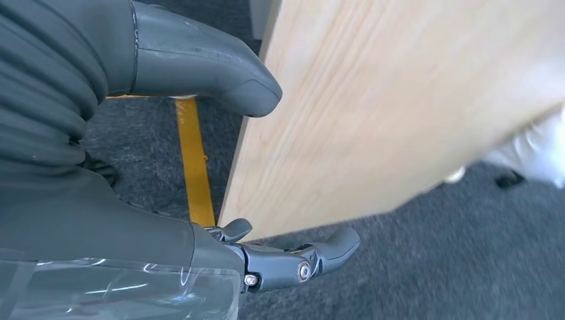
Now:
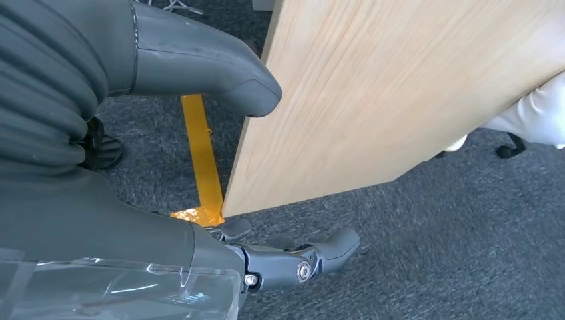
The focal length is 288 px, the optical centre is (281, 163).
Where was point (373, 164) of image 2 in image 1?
[369, 195]
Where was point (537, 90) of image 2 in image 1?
[533, 127]
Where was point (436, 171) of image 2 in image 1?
[435, 202]
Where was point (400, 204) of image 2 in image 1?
[398, 235]
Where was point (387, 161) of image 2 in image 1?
[384, 193]
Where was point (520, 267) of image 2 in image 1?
[525, 305]
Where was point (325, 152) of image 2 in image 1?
[319, 185]
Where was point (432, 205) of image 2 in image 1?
[432, 236]
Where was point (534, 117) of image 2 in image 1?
[531, 153]
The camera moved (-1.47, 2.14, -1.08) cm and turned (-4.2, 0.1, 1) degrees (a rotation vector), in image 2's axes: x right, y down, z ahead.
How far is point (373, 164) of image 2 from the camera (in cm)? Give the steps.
Same point in image 1: (369, 195)
Lens distortion: small
With the camera's turn undone = (369, 195) rotated by (4.2, -0.1, -1) degrees = (368, 172)
Shift in y = 172 − 164 = 8 px, too small to triangulate
Estimated depth ≈ 71.9 cm
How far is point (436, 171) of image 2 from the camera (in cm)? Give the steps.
Same point in image 1: (435, 202)
Lens distortion: small
With the camera's turn undone = (435, 202) rotated by (4.2, -0.1, -1) degrees = (434, 178)
Shift in y = 178 − 171 = 7 px, too small to triangulate
Estimated depth ≈ 100.4 cm
